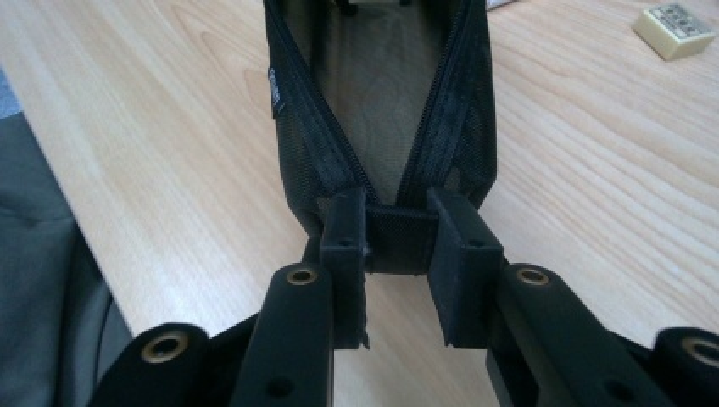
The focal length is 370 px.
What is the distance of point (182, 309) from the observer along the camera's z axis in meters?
0.163

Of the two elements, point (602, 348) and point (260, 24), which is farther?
point (260, 24)

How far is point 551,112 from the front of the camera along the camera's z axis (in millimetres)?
198

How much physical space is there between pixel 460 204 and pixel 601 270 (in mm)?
104

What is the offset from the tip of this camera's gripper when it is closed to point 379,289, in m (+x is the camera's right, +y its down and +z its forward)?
(0.000, 0.030, 0.046)

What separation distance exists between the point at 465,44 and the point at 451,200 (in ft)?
0.172

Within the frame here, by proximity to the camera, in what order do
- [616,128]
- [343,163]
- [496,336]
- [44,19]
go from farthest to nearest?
[44,19] > [616,128] > [343,163] > [496,336]

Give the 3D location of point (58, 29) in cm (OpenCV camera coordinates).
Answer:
(-23.4, -13.5, 28.6)

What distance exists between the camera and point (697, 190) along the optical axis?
0.549 feet

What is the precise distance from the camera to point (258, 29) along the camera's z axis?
0.854ft

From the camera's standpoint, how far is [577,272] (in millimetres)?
155

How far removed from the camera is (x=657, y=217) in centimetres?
16.3

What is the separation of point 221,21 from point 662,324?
12.26 inches

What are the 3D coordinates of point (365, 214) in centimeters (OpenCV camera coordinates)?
(0.2, 0.3, 9.2)

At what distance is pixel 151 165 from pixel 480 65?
181 millimetres

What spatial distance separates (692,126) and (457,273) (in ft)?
0.627

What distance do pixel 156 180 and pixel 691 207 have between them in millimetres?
262

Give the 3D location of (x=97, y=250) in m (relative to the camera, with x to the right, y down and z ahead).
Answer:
(-0.130, 0.023, 0.182)

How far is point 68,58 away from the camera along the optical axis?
266 mm

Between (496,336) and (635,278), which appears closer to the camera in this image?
(496,336)

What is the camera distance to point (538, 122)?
195 mm

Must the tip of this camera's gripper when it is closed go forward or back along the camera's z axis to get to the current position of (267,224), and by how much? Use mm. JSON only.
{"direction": "forward", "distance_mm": 68}

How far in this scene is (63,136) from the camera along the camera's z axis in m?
0.225

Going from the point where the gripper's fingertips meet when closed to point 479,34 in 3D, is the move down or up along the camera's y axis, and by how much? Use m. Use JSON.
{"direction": "up", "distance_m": 0.061}

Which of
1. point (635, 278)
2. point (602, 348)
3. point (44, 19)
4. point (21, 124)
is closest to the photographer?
point (602, 348)

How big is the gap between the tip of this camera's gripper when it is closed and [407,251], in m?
0.019

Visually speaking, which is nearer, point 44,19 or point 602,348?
point 602,348
